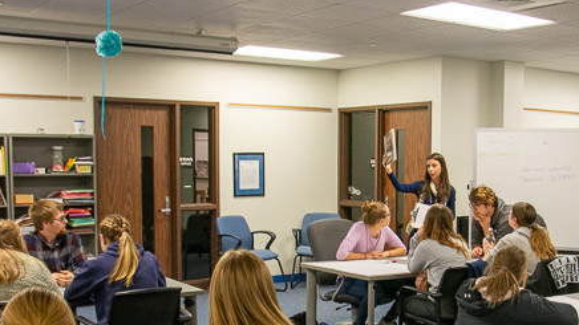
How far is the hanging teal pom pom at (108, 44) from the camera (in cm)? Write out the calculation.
Edge pixels: (108, 29), (108, 57)
Actual size: about 16.1 cm
Size in pixels = 57 - 29 = 28 px
Focal length: about 760 px
Depth = focal length * actual size / size in pixels = 760 * 16.1 / 28 = 437.0 cm
